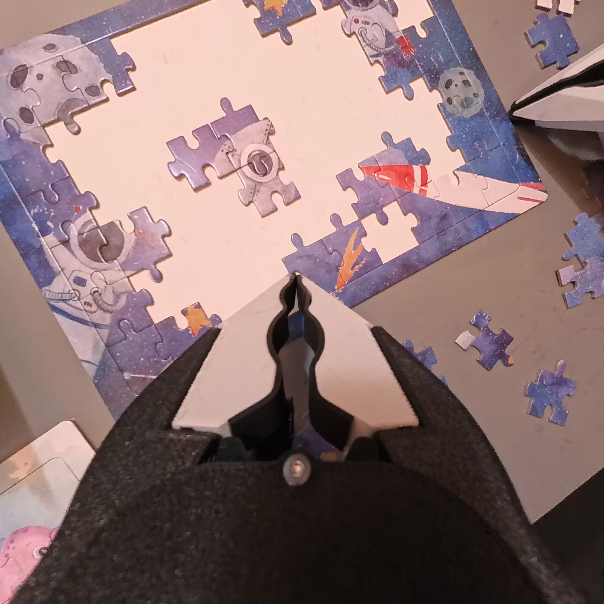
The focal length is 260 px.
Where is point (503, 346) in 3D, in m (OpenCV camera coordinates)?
(0.131, 0.029, 0.169)

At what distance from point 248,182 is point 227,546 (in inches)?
6.30

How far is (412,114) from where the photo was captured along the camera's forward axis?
169 millimetres

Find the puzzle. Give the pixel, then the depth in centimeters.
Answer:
(267,195), 15.6 centimeters

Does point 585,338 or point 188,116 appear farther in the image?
point 585,338

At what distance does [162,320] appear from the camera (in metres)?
0.148

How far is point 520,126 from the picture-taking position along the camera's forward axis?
175 mm

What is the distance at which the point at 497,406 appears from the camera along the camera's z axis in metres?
0.169

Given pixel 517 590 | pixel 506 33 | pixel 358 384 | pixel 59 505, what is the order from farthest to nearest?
pixel 506 33, pixel 59 505, pixel 358 384, pixel 517 590

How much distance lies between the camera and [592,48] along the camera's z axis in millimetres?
182

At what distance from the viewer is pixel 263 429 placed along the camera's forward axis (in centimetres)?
7.1

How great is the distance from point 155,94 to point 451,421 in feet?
0.700

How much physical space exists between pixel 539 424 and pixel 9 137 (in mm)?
362

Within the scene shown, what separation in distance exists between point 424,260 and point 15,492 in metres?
0.266

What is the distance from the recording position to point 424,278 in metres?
0.166

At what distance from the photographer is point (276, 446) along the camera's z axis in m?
0.153

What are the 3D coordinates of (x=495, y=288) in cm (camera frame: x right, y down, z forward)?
(12.8, -0.9, 17.2)

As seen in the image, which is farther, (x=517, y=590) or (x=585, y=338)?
(x=585, y=338)
